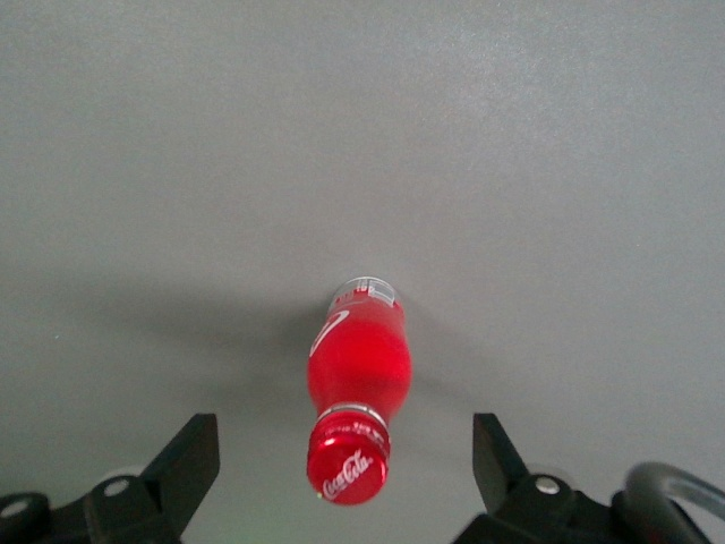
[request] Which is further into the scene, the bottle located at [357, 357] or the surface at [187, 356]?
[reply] The surface at [187, 356].
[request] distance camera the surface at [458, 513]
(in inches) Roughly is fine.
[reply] ~14 in.
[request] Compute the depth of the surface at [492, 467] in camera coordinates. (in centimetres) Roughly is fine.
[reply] ~11 cm.
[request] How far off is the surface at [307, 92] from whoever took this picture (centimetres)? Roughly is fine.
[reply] ~28 cm.
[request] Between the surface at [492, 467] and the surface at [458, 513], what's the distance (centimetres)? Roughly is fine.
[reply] ~27 cm.
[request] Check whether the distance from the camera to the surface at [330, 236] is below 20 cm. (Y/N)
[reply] N.
